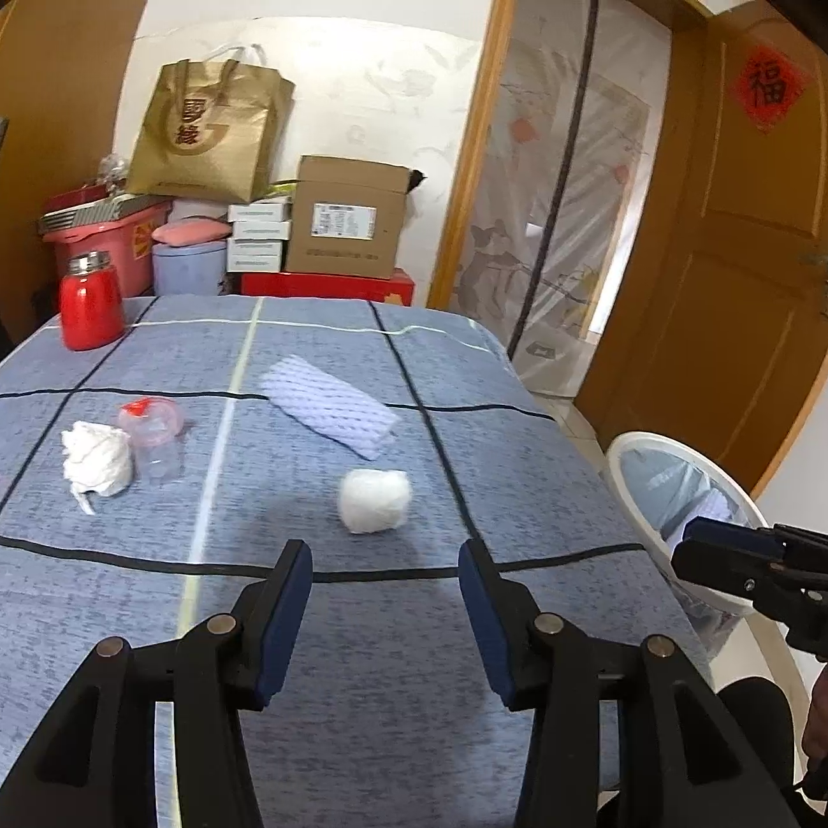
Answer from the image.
**Where along the depth axis is the round white wad, counting from the camera (cm)? No need to be exact.**
20

**Where along the depth axis is the table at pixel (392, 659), counting from the camera (cm)? No need to be exact.**
15

**Where along the depth axis is the crumpled tissue, counting from the camera (cm)? No need to be exact.**
18

**Can you estimate how wide the round white wad actually is (cm)? No need to be exact.**
4

**how far is it the crumpled tissue at pixel (95, 459) to the round white wad at pixel (373, 501)
Answer in cm. No need to be exact.**
16

